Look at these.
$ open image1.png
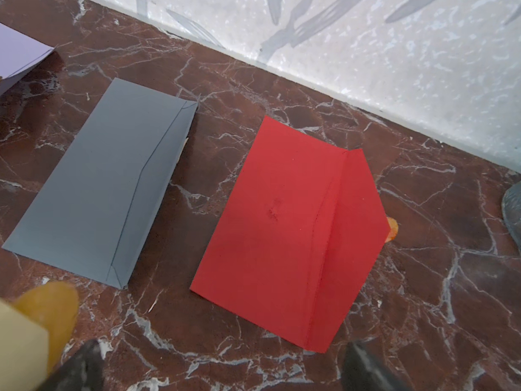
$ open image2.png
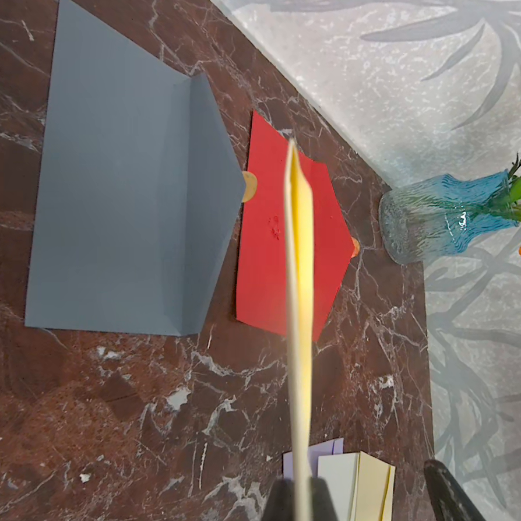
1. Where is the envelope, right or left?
right
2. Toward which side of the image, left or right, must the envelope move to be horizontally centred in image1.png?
right
